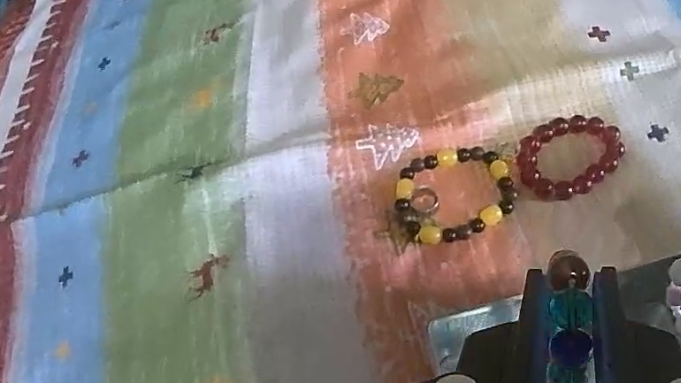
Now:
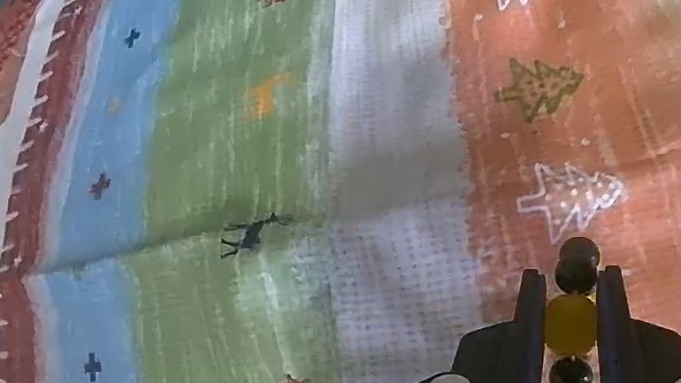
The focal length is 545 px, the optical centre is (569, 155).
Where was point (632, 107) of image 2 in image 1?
[430, 96]
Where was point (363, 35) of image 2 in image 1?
[269, 62]
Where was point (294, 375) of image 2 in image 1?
[216, 253]
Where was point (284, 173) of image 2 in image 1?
[217, 139]
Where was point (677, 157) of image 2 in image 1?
[453, 120]
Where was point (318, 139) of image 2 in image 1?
[240, 119]
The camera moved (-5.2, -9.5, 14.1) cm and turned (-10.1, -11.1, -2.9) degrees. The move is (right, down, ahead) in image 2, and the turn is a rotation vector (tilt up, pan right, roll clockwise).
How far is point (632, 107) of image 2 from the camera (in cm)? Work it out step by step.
Same point in image 1: (430, 96)
Lens distortion: small
Without the rotation = (430, 96) rotated by (10.1, 11.1, 2.9) degrees = (541, -6)
Shift in y = -6 - 107 = -113 px
Pixels from centre = -6 - 155 = -161 px
Depth = (focal length · move down - pixels from centre · move ahead) / shift = (545 · (-9.5) - (-161) · 14.1) / (-113) = (-5177.5 - (-2270.1)) / (-113) = -2907.4 / (-113) = 25.7 cm
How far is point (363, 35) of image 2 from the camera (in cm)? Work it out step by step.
Same point in image 1: (269, 62)
Lens distortion: too large to triangulate
Depth by eye ≈ 27.0 cm
